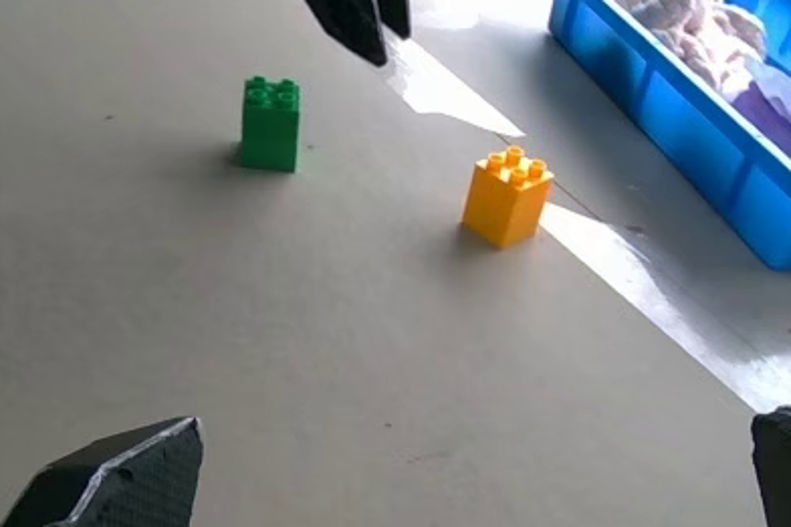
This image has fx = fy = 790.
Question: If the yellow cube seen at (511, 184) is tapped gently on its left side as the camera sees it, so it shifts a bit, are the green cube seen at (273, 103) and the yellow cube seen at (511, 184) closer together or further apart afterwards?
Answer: further apart

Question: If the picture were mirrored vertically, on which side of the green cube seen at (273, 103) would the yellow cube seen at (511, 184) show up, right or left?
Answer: right

